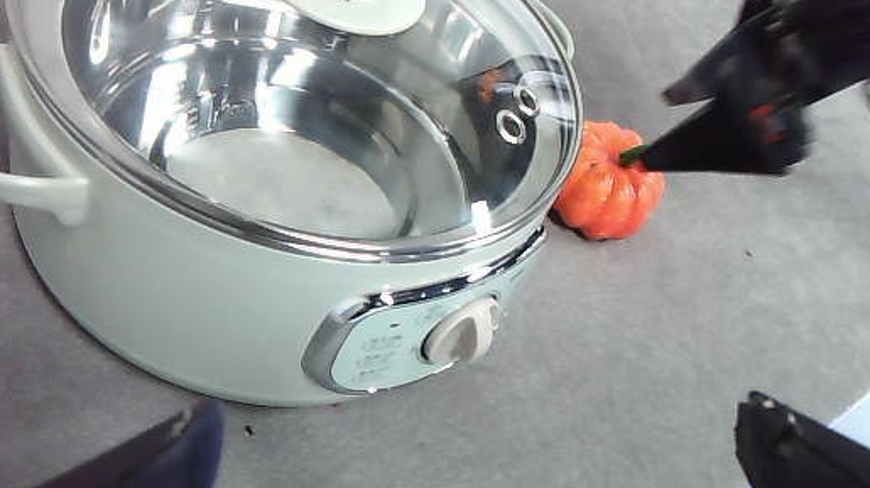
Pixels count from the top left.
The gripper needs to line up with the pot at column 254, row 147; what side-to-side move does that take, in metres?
left 0.134 metres
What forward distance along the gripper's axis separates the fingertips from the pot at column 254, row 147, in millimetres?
about 329 millimetres
